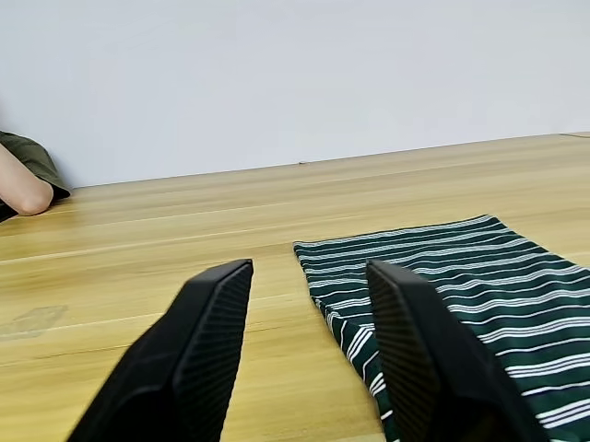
**Question:** depth of the spot at (x=38, y=152)
**Answer:** 66.9 cm

**Question:** For my depth test, please say which of the spot at (x=350, y=245) and the spot at (x=262, y=371) is the farther object.
**Answer:** the spot at (x=350, y=245)

**Question:** Where along the depth axis is the spot at (x=90, y=366), counting from the camera?
**Answer:** 23.4 cm

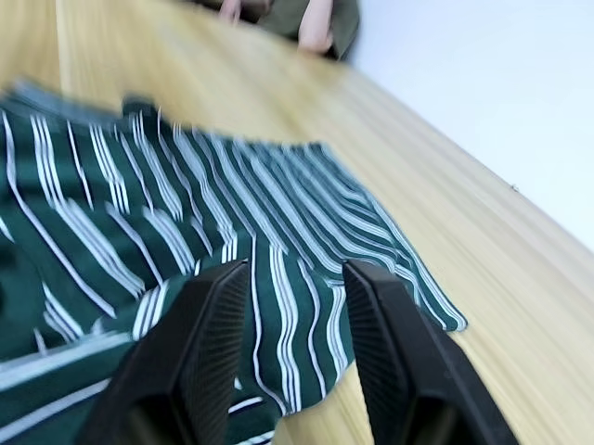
**Question:** depth of the spot at (x=47, y=128)
**Answer:** 20.7 cm

**Question:** For my depth test, please say which of the spot at (x=313, y=236) and the spot at (x=2, y=281) is the farther object.
**Answer:** the spot at (x=313, y=236)

**Question:** Where along the depth axis is the spot at (x=351, y=237), counting from the camera?
**Answer:** 28.2 cm

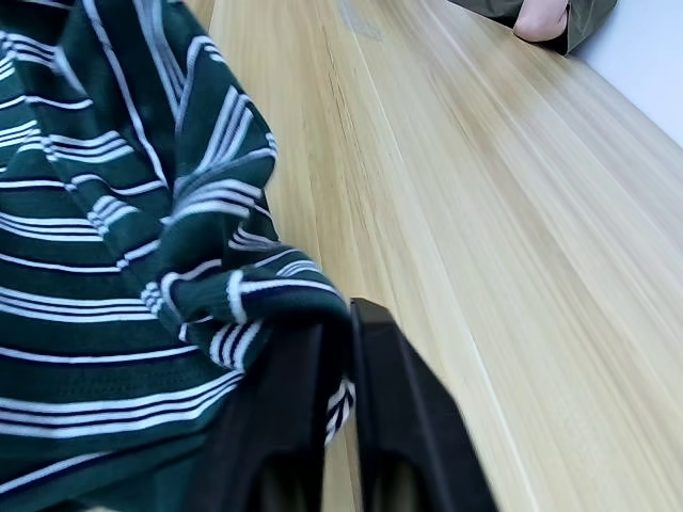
**Question:** depth of the spot at (x=95, y=242)
**Answer:** 13.7 cm

**Question:** For my depth test, please say which of the spot at (x=558, y=146) and the spot at (x=620, y=120) is the farther object.
**Answer:** the spot at (x=620, y=120)

**Question:** Where along the depth axis is the spot at (x=558, y=378), counting from the camera?
**Answer:** 19.5 cm

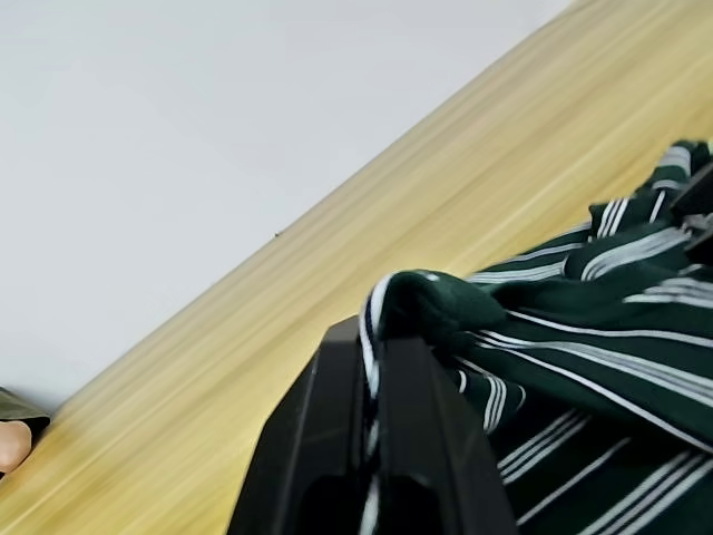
**Question:** depth of the spot at (x=685, y=348)
**Answer:** 12.2 cm

**Question:** For my depth test, please say which of the spot at (x=677, y=32) and the spot at (x=661, y=167) is the farther object.
**Answer:** the spot at (x=677, y=32)

**Question:** Where along the depth axis is the spot at (x=27, y=515), counting from the camera?
**Answer:** 36.4 cm

